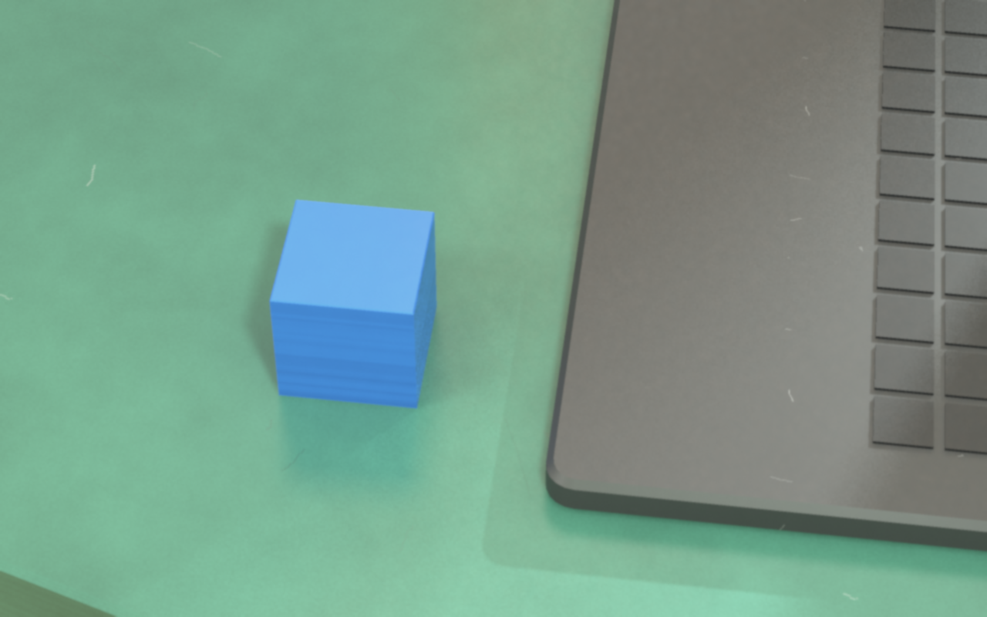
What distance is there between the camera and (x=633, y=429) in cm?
63.4

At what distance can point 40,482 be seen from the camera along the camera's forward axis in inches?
25.07

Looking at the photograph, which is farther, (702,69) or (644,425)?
(702,69)

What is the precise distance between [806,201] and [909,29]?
86 millimetres

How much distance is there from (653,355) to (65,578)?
0.169 metres

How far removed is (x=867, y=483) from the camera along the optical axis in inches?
24.47

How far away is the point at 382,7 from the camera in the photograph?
0.772 metres

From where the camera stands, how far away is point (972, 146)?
70.8cm

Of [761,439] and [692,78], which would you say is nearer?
[761,439]

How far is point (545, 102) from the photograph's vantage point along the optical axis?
0.741 meters

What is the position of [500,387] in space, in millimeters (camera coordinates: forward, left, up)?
(660, -2, -22)

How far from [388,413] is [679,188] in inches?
4.49

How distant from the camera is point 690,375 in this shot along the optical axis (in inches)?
25.47

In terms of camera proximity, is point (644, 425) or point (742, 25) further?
point (742, 25)

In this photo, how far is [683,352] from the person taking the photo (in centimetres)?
65.3

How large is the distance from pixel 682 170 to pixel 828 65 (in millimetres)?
67

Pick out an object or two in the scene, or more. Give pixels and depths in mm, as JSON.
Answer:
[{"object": "cube", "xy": [355, 303], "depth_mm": 629}]

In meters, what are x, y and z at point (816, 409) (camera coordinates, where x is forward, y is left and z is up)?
(0.639, -0.087, -0.027)
